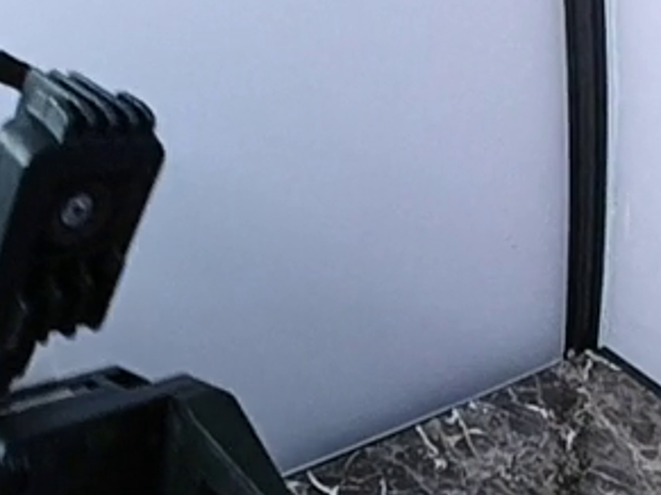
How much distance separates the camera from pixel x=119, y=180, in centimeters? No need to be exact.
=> ~15 cm
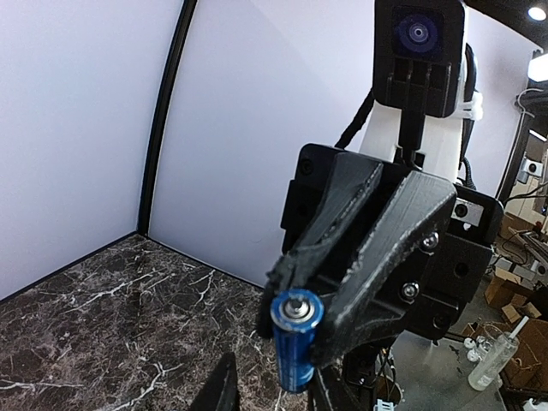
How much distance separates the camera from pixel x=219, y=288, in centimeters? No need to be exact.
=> ~76 cm
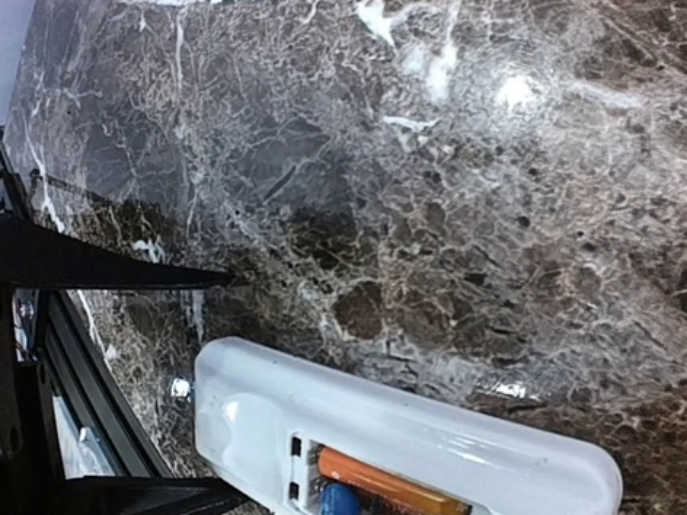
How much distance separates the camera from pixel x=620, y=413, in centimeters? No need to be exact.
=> ~9 cm
